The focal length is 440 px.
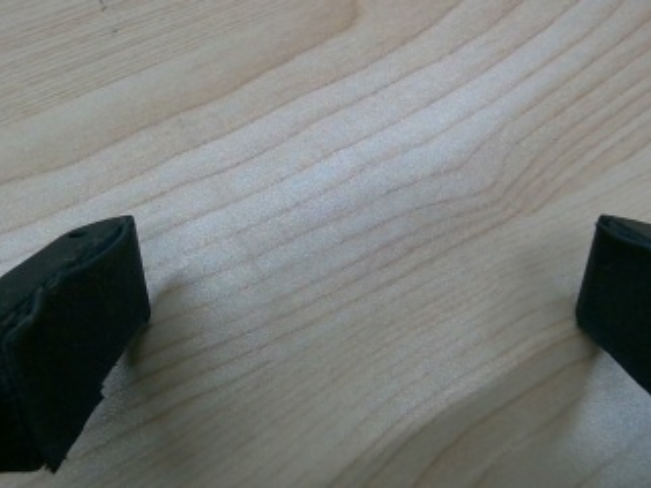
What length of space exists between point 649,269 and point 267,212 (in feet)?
0.243

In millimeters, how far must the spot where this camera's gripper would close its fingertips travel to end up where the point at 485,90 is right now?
54

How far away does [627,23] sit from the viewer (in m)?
0.127

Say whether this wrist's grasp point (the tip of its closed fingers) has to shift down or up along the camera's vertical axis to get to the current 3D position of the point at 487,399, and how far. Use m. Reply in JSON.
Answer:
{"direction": "down", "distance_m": 0.029}

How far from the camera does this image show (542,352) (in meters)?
0.091

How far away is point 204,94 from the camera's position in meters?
0.117

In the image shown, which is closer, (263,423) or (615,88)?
(263,423)

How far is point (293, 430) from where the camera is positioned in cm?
8.6

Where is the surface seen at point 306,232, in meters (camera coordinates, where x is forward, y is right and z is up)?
(0.102, -0.004, 0.003)

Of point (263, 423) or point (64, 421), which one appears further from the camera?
point (263, 423)

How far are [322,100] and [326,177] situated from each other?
2.4 centimetres

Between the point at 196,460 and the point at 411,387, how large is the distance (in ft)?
0.144

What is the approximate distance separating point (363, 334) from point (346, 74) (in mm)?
70

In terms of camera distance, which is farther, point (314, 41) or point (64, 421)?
point (314, 41)

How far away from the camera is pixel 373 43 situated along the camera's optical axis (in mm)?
124

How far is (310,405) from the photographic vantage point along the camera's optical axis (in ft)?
0.287

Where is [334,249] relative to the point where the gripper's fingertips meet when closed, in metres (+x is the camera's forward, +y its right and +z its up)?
(-0.011, -0.009, 0.001)

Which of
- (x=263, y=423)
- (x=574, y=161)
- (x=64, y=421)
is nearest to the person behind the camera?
(x=64, y=421)

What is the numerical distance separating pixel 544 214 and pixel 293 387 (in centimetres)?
7.0

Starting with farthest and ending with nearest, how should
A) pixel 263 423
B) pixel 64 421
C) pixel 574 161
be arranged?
pixel 574 161, pixel 263 423, pixel 64 421

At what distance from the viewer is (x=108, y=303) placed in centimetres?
7.4

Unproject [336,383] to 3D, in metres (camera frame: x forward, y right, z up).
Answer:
(0.089, 0.002, -0.028)

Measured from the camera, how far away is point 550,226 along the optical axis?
10.2cm

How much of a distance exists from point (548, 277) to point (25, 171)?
0.126 m

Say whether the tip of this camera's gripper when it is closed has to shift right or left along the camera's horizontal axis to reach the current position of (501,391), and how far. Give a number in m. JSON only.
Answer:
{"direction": "right", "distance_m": 0.024}

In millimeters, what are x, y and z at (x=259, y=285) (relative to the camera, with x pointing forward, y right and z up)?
(97, -14, -9)

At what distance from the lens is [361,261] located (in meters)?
0.099
